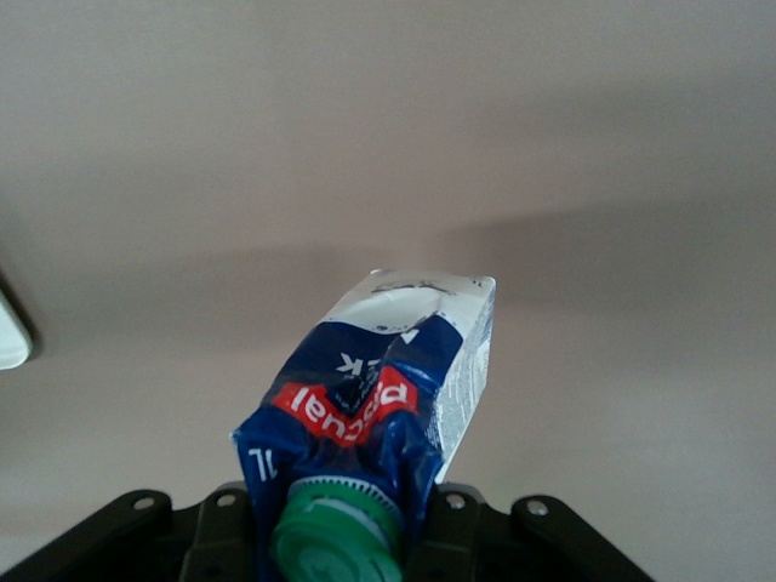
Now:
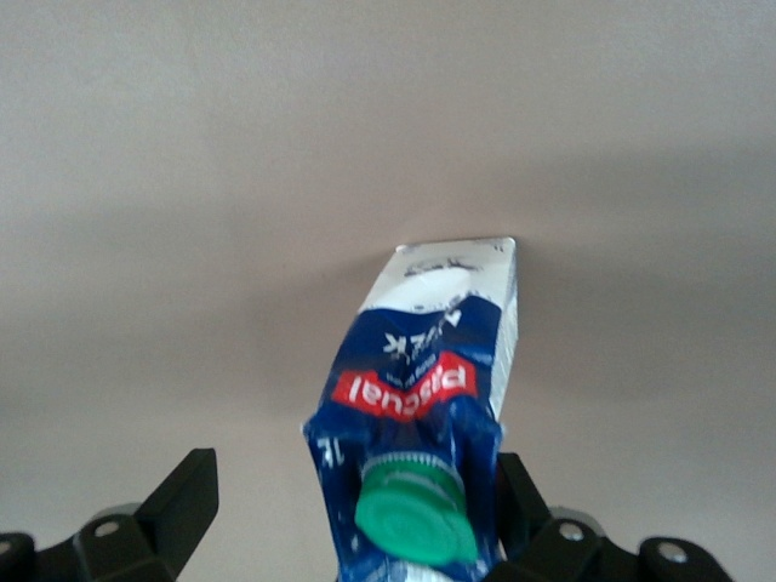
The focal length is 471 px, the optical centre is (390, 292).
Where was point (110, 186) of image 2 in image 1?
[195, 134]
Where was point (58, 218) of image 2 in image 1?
[150, 164]
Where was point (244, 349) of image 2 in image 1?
[305, 266]
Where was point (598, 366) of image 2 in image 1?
[585, 266]
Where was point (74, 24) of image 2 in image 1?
[166, 0]
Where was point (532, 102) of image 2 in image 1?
[537, 55]
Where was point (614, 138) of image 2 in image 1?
[599, 83]
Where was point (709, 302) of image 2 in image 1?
[671, 211]
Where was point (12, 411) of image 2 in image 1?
[110, 329]
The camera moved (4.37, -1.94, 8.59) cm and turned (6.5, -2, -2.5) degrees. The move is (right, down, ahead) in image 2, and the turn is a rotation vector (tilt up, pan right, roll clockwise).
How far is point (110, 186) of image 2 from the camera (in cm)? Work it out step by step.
In image 1: (195, 134)
Lens distortion: small
Without the rotation = (195, 134) rotated by (-6.5, 2, 2.5) degrees = (225, 186)
Parallax in x = 225 - 110 = 115 px
Pixels from centre = 225 - 390 = -165 px
Depth = (focal length * move right - pixels from centre * move ahead) / parallax = (471 * 4.37 - (-165) * 8.59) / 115 = (2058.27 - (-1417.35)) / 115 = 3475.62 / 115 = 30.2 cm
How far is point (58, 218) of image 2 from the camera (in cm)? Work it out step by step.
In image 1: (150, 164)
Lens distortion: small
Without the rotation = (150, 164) rotated by (-6.5, 2, 2.5) degrees = (180, 212)
Parallax in x = 180 - 58 = 122 px
Pixels from centre = 180 - 390 = -210 px
Depth = (focal length * move right - pixels from centre * move ahead) / parallax = (471 * 4.37 - (-210) * 8.59) / 122 = (2058.27 - (-1803.9)) / 122 = 3862.17 / 122 = 31.7 cm
